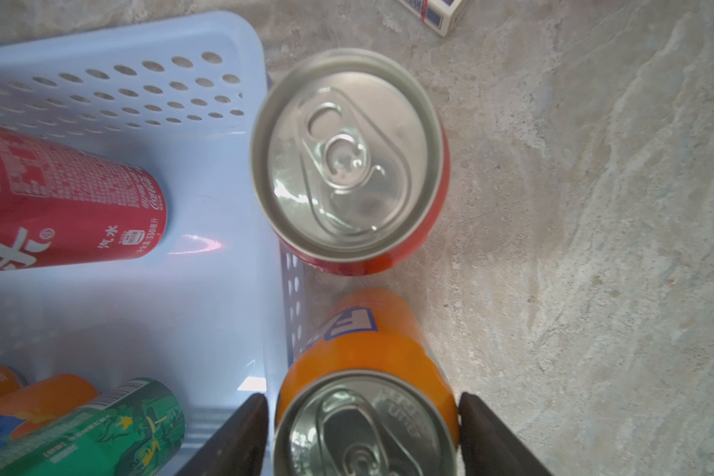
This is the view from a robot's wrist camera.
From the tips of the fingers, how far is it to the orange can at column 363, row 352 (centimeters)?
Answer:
2.8 centimetres in a straight line.
